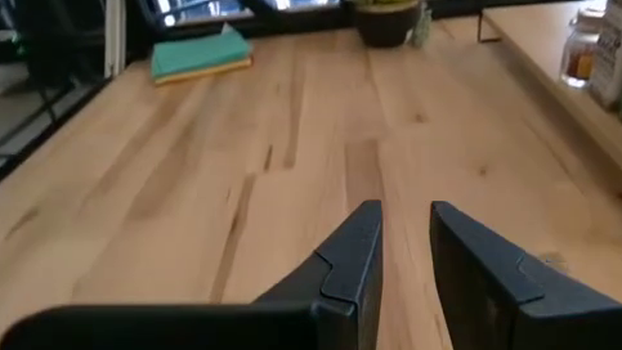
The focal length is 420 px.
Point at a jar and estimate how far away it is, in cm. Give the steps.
Pixel: (580, 46)
Opposite edges: (572, 85), (588, 8)
Size in pixels = sqrt((588 - 572)**2 + (85 - 8)**2) = 79 px
Real size ~ 6.4 cm
Distance = focal length * real size / size in pixels = 420 * 6.4 / 79 = 34.0 cm
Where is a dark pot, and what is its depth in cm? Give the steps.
Pixel: (384, 21)
Opposite edges: (357, 29), (416, 22)
Size in pixels = sqrt((416 - 357)**2 + (29 - 22)**2) = 59 px
Real size ~ 8.3 cm
Distance = focal length * real size / size in pixels = 420 * 8.3 / 59 = 59.1 cm
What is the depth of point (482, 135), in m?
0.39
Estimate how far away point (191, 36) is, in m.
0.68
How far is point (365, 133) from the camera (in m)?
0.41
